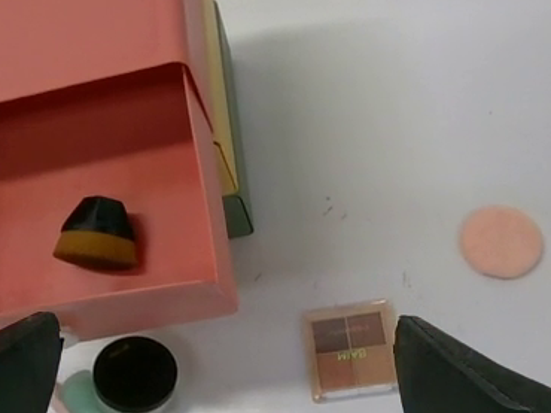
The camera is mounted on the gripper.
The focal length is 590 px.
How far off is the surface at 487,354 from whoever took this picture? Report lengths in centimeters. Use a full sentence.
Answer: The z-distance from the camera to the surface at 487,354 is 42.4 centimeters.
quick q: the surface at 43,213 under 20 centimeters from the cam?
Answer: No.
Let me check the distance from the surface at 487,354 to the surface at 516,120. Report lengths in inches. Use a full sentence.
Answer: The estimated distance from the surface at 516,120 to the surface at 487,354 is 8.0 inches.
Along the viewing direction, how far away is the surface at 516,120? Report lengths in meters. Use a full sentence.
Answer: From where the picture was taken, the surface at 516,120 is about 0.507 meters away.
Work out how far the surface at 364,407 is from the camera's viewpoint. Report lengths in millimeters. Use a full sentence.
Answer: The distance from the camera to the surface at 364,407 is 418 millimeters.
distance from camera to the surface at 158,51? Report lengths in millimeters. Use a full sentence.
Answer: The camera sees the surface at 158,51 at a depth of 305 millimeters.
